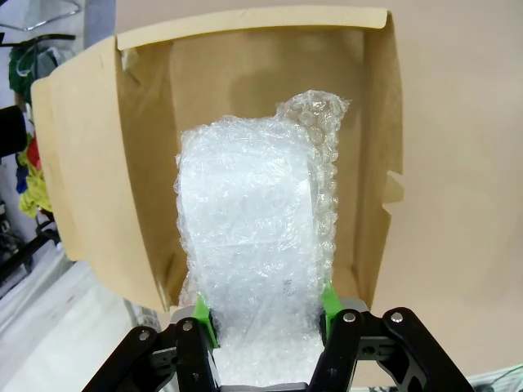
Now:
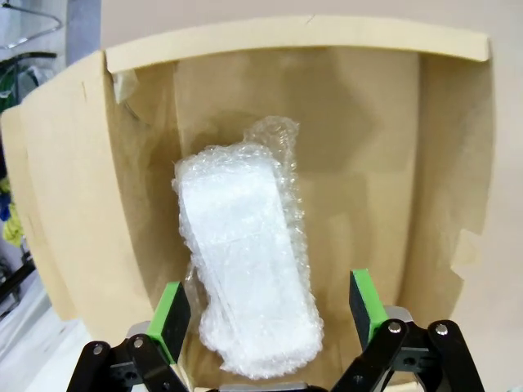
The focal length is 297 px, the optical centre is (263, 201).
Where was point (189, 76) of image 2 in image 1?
[181, 53]
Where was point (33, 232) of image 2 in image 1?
[52, 179]
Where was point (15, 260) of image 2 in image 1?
[29, 231]
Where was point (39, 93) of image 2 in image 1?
[66, 65]
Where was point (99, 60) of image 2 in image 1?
[111, 41]
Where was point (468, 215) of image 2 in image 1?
[391, 156]
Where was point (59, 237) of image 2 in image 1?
[75, 177]
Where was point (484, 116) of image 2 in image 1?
[394, 72]
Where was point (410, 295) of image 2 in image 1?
[362, 240]
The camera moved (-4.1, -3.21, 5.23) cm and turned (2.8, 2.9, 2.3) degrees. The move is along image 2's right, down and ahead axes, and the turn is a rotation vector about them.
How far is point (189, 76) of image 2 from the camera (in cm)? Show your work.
Same point in image 1: (181, 53)
Lens distortion: too large to triangulate
Depth by eye ~ 19.3 cm
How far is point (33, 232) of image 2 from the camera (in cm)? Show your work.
Same point in image 1: (52, 179)
Lens distortion: too large to triangulate
Depth by eye ~ 22.7 cm
